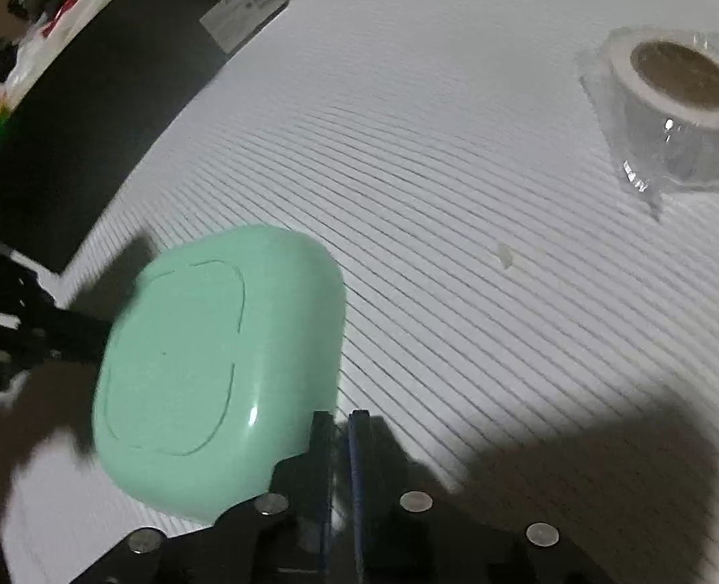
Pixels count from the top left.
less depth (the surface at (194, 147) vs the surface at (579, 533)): The surface at (579, 533).
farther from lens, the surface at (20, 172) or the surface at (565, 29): The surface at (20, 172).
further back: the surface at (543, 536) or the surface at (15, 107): The surface at (15, 107).
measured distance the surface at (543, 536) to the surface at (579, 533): 0.04 m.
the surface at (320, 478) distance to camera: 0.09 m.
